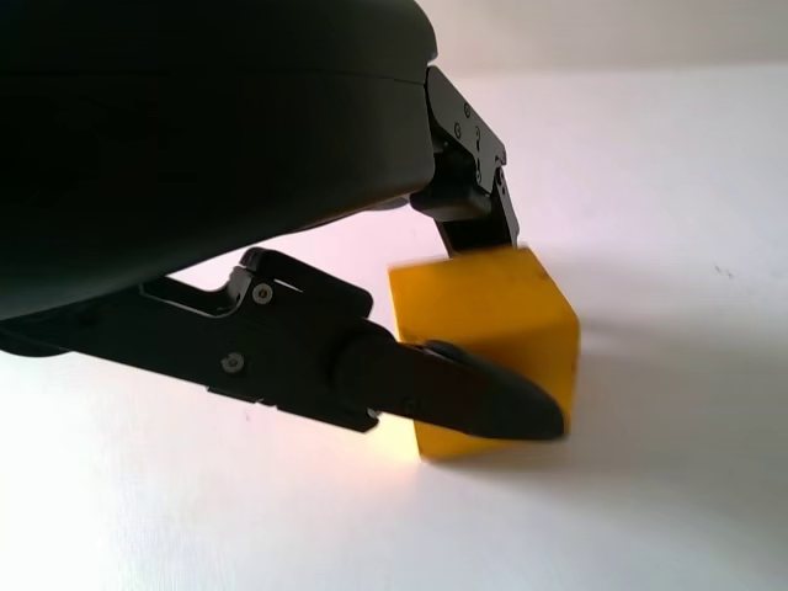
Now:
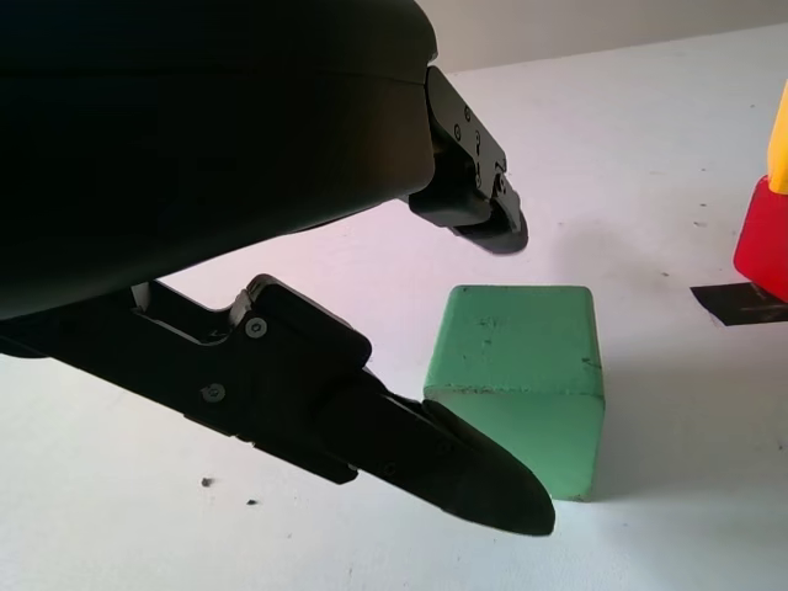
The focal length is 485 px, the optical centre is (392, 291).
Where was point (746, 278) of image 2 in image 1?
out of view
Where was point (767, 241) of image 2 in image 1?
out of view
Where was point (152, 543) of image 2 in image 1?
out of view
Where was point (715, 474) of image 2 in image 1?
out of view
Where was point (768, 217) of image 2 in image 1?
out of view
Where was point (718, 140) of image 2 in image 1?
out of view
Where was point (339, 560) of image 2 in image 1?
out of view
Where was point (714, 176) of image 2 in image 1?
out of view
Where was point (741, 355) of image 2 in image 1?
out of view
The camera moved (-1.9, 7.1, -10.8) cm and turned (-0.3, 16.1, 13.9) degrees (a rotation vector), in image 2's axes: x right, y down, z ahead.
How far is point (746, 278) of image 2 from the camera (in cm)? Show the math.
Match in image 1: out of view, so can't triangulate
Depth by eye: about 22.1 cm
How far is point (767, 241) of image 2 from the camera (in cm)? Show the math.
Match in image 1: out of view, so can't triangulate
Depth by eye: about 20.4 cm
